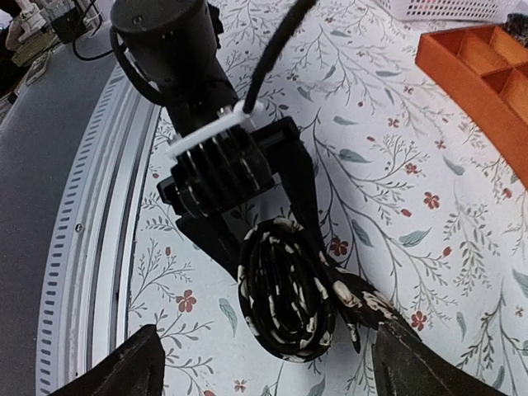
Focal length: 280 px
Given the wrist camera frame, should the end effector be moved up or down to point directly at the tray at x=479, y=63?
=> up
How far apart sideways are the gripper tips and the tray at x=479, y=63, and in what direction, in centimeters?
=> right by 29
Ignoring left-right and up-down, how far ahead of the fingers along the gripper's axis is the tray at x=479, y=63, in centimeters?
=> 26
